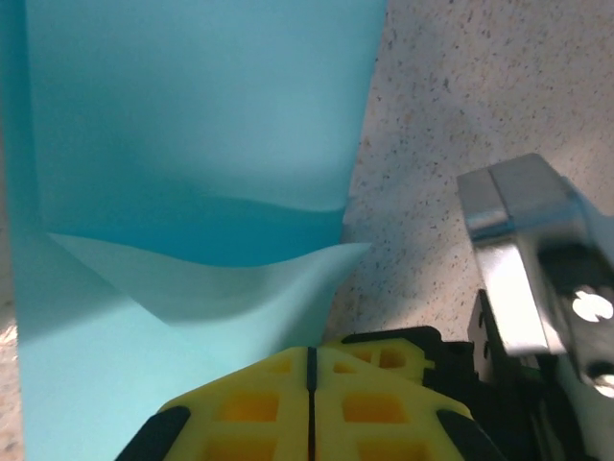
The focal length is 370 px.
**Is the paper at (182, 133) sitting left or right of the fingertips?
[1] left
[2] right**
1

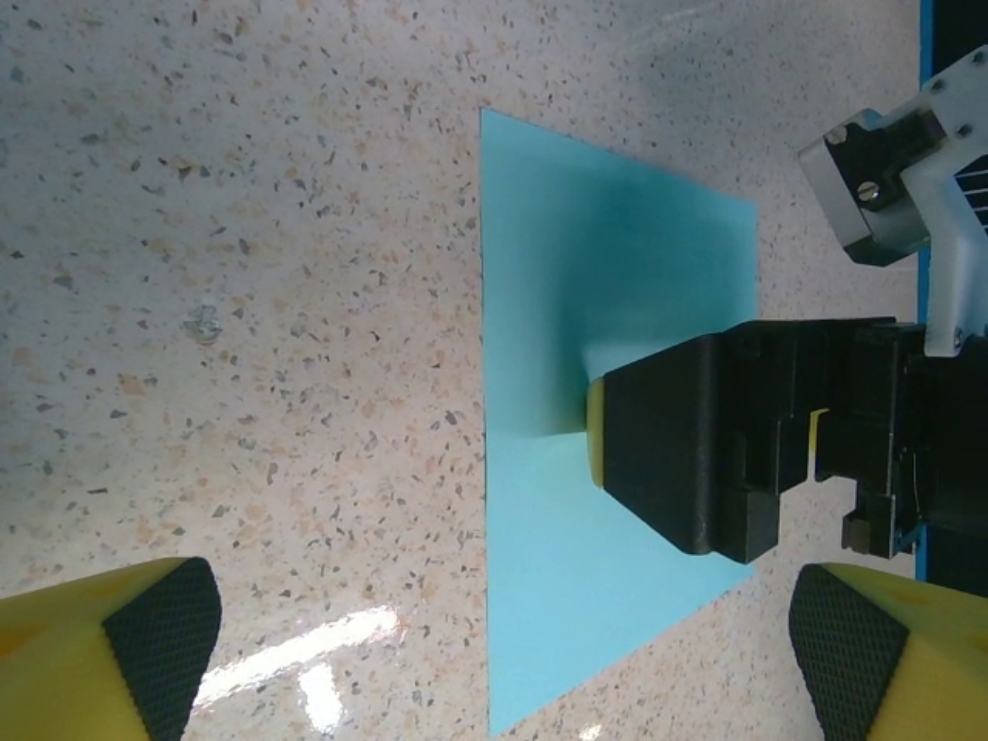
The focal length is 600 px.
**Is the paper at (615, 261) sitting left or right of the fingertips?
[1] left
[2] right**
2

